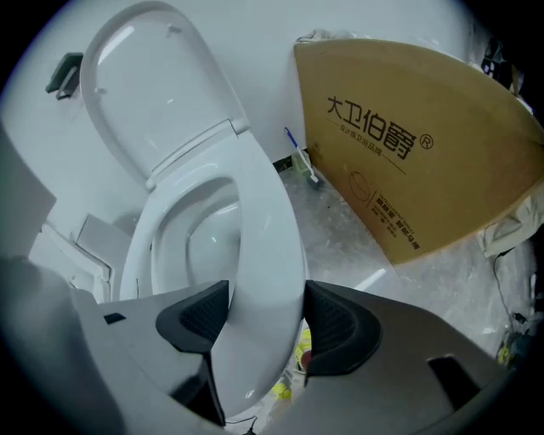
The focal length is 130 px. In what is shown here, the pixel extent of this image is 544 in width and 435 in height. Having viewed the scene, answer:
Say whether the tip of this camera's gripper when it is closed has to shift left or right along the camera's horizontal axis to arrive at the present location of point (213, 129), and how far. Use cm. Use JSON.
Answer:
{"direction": "left", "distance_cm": 15.5}

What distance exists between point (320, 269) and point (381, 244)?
29.1 cm

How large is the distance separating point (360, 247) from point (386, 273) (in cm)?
16.0

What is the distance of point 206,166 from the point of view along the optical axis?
0.274m

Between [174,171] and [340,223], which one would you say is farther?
[340,223]

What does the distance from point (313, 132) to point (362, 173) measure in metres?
0.350

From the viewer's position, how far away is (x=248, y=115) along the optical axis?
0.501 metres

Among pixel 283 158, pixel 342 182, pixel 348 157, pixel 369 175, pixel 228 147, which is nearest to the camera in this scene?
pixel 228 147

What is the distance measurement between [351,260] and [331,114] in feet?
1.958

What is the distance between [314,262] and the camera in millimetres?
528

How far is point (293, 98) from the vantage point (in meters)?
0.486

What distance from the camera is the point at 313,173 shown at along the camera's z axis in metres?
0.682

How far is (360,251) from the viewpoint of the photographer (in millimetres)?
488

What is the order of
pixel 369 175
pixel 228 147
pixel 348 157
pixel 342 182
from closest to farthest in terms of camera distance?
pixel 228 147 → pixel 369 175 → pixel 348 157 → pixel 342 182

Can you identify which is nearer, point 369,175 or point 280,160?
point 369,175

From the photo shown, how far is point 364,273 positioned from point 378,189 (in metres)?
0.338

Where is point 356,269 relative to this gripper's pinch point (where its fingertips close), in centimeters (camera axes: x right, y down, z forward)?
(36.5, 16.4, 35.4)

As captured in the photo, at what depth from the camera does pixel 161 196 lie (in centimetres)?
29.1

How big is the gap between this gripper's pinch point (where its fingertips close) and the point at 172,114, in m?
0.444

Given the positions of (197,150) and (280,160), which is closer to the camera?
(197,150)

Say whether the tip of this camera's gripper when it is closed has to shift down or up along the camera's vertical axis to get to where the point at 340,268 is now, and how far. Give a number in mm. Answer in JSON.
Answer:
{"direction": "down", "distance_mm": 162}

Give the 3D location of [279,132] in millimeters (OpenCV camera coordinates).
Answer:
(43, -462, 616)

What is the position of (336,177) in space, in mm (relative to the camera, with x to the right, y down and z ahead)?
(334, -206, 604)

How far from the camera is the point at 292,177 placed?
0.792 meters

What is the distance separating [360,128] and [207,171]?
46.1cm

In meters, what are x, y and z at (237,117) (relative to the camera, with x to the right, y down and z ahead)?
(-0.091, -0.271, 0.290)

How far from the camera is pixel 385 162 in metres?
0.286
